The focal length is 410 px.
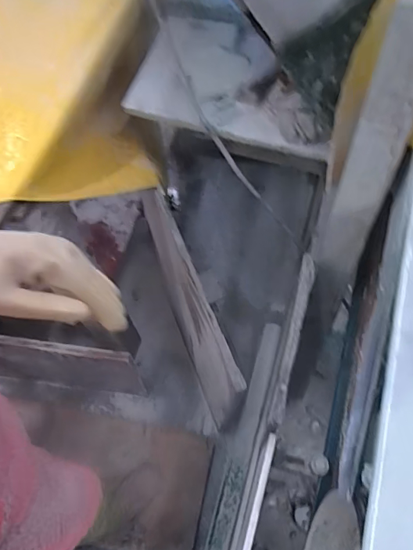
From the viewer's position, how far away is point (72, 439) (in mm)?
1134

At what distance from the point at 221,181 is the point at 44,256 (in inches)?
48.61

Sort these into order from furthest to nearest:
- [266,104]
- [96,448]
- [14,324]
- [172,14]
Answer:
[96,448] → [14,324] → [172,14] → [266,104]

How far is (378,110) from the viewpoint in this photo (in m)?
0.55

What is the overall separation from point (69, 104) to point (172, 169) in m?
0.94

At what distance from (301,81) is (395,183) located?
19.8 cm

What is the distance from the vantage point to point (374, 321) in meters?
0.53

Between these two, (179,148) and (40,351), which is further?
(179,148)

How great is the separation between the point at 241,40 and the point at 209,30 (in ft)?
0.22

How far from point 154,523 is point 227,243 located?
87.8cm

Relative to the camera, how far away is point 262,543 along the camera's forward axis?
1.05 metres

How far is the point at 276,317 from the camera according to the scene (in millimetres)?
1102

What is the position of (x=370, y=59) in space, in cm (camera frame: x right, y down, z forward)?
(20.4, -26.7, 52.9)

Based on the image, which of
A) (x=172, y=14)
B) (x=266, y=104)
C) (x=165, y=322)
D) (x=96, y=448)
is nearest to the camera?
(x=266, y=104)

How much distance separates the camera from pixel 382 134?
1.837 ft

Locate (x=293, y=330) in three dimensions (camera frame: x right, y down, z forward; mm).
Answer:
(139, 91, 657)

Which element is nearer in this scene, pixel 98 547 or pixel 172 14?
pixel 172 14

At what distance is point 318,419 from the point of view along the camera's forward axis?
3.836ft

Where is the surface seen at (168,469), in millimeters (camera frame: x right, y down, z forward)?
(-99, 513, 1058)

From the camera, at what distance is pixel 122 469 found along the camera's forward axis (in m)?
1.06

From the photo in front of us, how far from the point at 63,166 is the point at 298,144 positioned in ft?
1.23

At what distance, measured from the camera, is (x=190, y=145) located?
1508 millimetres

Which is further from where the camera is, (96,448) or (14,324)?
(96,448)
